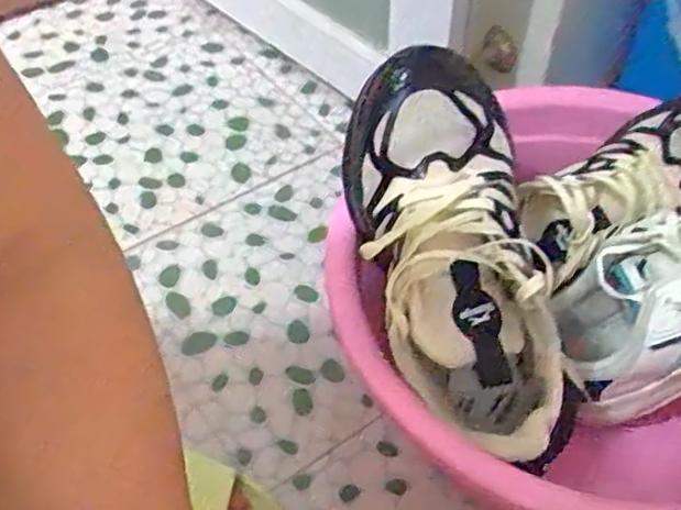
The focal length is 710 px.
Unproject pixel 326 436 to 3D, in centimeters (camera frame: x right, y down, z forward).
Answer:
(-1.2, 15.5, 60.4)

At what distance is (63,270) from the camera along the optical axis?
10.54 inches

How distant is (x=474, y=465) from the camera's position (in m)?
0.420

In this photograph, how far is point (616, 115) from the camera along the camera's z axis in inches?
25.22

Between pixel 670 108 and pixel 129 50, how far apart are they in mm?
696

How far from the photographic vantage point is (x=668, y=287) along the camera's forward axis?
0.487m

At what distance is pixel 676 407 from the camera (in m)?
0.608

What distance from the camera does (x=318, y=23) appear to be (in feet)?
2.781

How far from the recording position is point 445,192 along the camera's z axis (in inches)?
18.32

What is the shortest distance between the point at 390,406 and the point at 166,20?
77.6 centimetres

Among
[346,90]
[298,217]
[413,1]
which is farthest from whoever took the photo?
[413,1]

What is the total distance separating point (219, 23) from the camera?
102.4 centimetres

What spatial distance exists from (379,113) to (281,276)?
0.274 metres

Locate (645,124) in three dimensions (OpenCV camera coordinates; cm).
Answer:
(24.9, -10.6, 58.0)

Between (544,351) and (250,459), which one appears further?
(250,459)

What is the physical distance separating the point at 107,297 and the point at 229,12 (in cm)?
80.7

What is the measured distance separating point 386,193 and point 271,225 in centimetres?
30.2

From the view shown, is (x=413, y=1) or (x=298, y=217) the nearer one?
(x=298, y=217)

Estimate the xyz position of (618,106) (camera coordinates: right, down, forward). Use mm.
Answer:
(250, -134, 638)

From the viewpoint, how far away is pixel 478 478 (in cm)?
41.7

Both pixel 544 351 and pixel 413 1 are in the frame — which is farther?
pixel 413 1

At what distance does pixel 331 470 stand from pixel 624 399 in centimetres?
24.0

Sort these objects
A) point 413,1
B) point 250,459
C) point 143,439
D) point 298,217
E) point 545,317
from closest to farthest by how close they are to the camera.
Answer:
1. point 143,439
2. point 545,317
3. point 250,459
4. point 298,217
5. point 413,1
